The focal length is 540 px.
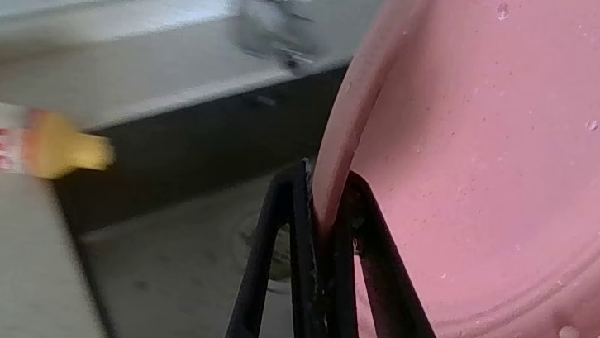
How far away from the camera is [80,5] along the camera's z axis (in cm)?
46.5

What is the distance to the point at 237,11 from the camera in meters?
0.529

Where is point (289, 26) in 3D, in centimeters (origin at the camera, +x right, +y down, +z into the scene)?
(-1.1, -12.4, 48.2)

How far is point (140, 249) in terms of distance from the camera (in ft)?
2.088

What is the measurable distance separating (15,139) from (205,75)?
0.604 ft

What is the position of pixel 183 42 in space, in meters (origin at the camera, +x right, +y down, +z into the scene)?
(-0.114, -0.121, 0.519)

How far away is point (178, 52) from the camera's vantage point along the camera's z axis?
514 millimetres

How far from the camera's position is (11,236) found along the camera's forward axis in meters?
0.402

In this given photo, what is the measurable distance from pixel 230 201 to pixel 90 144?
0.981 feet

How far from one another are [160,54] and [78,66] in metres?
0.075

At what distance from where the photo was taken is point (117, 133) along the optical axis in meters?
0.481

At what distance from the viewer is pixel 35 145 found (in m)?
0.394

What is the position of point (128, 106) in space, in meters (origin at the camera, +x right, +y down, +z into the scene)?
(-0.154, -0.056, 0.475)

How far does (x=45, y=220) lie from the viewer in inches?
16.28

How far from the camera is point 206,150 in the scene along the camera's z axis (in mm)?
591

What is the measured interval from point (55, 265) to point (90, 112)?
0.451 ft

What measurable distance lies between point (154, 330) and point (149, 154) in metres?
0.214

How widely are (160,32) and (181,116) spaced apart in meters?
0.083
